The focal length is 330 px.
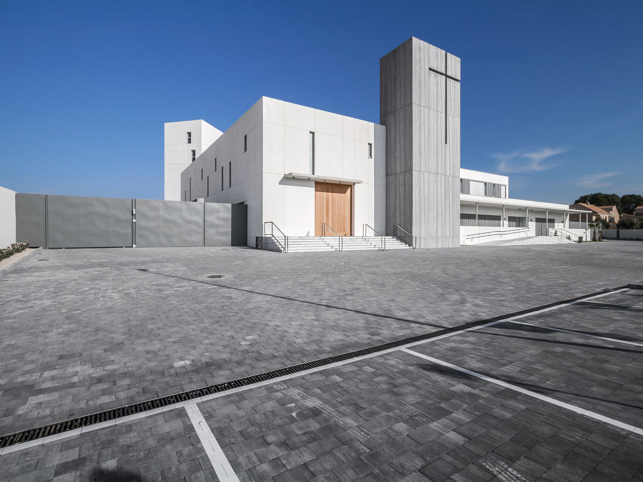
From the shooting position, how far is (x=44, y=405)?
303 centimetres

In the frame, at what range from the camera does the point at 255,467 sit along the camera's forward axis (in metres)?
2.23

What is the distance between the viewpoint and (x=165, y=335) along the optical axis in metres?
4.92

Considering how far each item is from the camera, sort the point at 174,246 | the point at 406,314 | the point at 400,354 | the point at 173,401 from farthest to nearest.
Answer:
1. the point at 174,246
2. the point at 406,314
3. the point at 400,354
4. the point at 173,401

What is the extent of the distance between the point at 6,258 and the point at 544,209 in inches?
2069

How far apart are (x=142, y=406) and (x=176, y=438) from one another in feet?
2.29

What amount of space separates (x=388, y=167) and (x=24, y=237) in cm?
2561

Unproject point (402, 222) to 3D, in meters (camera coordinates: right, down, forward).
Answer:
(6.44, -1.43, 25.60)

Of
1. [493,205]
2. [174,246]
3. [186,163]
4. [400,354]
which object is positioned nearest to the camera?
[400,354]

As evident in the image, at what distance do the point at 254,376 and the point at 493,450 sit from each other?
92.9 inches

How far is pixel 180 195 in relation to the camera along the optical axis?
49.9 meters

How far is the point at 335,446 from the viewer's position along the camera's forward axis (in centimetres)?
245

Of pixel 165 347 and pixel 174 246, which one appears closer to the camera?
pixel 165 347

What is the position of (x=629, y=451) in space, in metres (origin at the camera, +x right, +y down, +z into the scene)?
(2.26, 1.54, 2.38)

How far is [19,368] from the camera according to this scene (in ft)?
12.4

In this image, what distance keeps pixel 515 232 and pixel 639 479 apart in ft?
144

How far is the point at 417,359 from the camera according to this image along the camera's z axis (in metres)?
4.06

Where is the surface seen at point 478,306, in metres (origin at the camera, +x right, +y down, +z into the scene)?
(3.32, 1.39, 6.88)

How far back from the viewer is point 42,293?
25.3 ft

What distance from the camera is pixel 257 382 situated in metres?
3.48

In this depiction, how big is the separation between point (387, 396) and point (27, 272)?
43.4 ft

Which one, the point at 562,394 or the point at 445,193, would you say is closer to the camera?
the point at 562,394

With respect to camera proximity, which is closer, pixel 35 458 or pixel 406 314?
pixel 35 458
